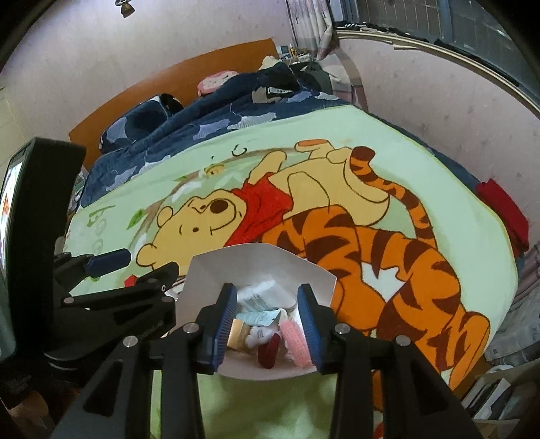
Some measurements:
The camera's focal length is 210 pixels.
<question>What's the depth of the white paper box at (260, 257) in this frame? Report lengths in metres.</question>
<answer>0.281 metres</answer>
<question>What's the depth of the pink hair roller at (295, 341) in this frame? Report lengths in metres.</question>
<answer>0.284 metres</answer>
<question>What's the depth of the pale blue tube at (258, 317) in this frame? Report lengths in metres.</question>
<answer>0.322 metres</answer>
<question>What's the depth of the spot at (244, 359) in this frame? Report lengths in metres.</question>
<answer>0.287 metres</answer>
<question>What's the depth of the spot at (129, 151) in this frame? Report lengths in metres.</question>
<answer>1.109 metres</answer>
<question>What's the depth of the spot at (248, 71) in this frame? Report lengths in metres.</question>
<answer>1.331 metres</answer>
